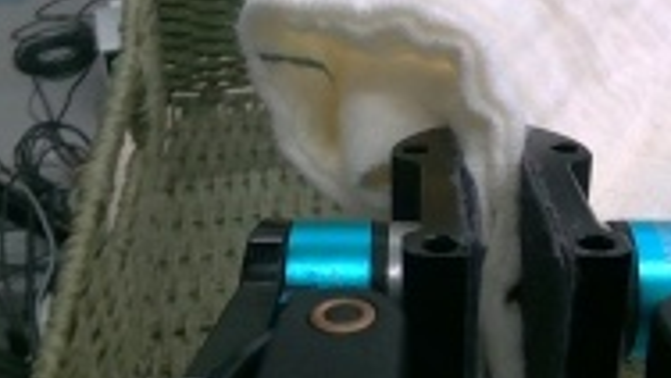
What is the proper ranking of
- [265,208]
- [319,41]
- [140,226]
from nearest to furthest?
[319,41]
[140,226]
[265,208]

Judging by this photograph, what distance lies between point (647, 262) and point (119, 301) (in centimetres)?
23.3

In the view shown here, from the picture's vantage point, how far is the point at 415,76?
0.419ft

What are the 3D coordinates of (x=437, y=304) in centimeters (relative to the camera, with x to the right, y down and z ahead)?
(1.1, 1.2, 8.0)

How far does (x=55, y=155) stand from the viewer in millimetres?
1574

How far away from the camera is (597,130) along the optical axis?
149 millimetres

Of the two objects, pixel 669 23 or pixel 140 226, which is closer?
pixel 669 23

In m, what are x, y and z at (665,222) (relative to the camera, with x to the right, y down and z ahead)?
(0.037, 0.004, 0.084)

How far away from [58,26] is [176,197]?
5.908 ft

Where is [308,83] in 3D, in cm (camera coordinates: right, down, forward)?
(-0.5, -2.0, 14.7)

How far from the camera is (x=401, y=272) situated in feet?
0.267

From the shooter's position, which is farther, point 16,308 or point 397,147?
point 16,308

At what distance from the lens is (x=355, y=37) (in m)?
0.132

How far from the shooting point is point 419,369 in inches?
3.23

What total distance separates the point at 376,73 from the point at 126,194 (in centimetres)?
21.0

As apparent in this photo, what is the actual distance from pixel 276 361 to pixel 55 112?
1.793 meters

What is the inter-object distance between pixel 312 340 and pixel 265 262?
20 mm

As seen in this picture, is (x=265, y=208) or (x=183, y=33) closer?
(x=265, y=208)

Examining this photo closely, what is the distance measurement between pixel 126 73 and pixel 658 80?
0.210 meters

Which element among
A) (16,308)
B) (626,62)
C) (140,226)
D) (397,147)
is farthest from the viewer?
(16,308)

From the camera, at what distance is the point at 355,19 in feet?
0.427

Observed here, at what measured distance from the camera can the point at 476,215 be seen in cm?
9.8

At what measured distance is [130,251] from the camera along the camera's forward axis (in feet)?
1.009
